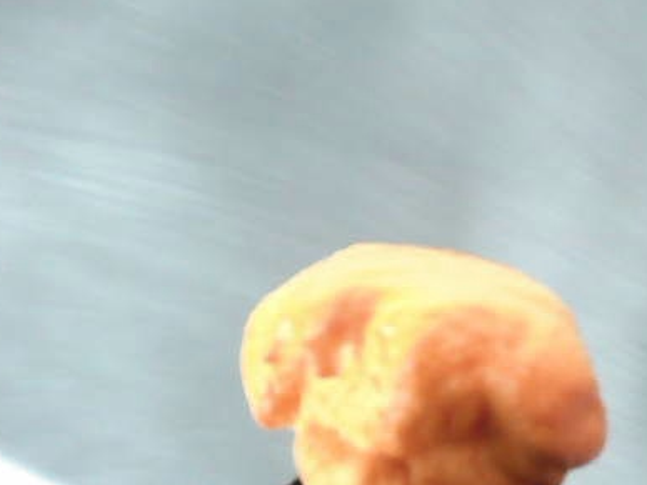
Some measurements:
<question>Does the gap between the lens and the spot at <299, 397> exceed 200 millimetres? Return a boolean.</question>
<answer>false</answer>
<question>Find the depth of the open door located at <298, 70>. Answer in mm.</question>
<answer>I don't see any open door in this image.</answer>
